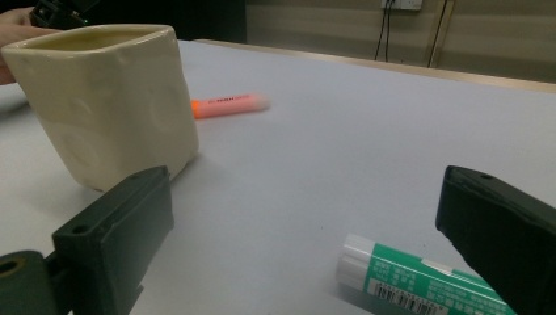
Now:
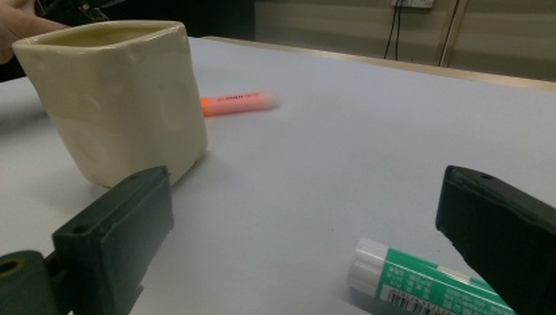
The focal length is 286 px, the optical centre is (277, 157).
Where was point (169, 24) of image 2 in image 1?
[158, 28]
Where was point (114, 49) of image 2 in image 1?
[104, 53]
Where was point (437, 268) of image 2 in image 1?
[421, 261]
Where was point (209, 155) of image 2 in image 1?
[200, 157]
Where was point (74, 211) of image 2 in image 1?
[65, 215]
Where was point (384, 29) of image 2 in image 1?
[374, 31]
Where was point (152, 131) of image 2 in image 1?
[143, 134]
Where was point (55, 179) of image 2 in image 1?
[46, 183]
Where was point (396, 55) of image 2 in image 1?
[386, 57]
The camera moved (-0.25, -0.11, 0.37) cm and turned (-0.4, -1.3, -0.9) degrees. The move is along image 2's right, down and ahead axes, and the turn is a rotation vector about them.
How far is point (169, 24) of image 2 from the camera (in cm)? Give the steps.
Same point in image 1: (158, 28)
Lens distortion: small
Without the rotation = (158, 28) rotated by (0.4, 1.3, 0.9) degrees = (167, 25)
Disparity in x = 167 - 169 = -2 px, too small to triangulate
Estimated depth ≈ 19.3 cm
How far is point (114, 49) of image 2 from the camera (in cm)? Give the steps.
Same point in image 1: (104, 53)
Lens distortion: small
Without the rotation = (104, 53) rotated by (0.4, 1.3, 0.9) degrees = (114, 50)
Disparity in y = 50 - 49 = 1 px, too small to triangulate
Estimated depth ≈ 14.7 cm
